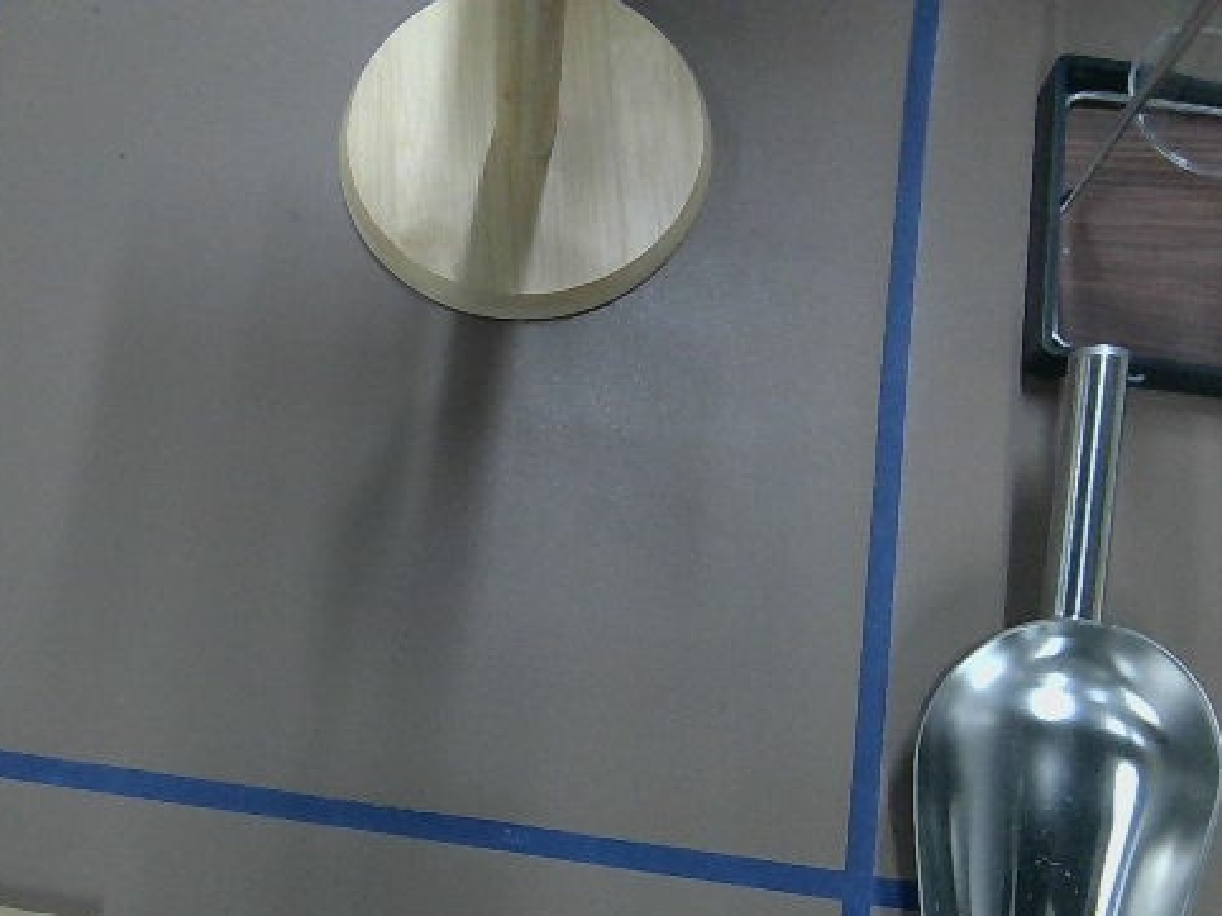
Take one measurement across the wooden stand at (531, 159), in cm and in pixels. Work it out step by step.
Real span ≈ 14.7 cm
Endpoints: (342, 159), (709, 159)
Apparent span = 709 − 342 = 367 px
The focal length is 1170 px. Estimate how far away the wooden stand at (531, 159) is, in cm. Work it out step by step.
Distance from the camera = focal length × real span / apparent span = 1170 × 14.7 / 367 = 46.9 cm
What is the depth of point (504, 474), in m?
0.450
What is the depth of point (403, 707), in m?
0.429
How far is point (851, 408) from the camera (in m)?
0.452
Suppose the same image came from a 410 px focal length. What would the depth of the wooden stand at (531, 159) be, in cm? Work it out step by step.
Distance from the camera = focal length × real span / apparent span = 410 × 14.7 / 367 = 16.4 cm
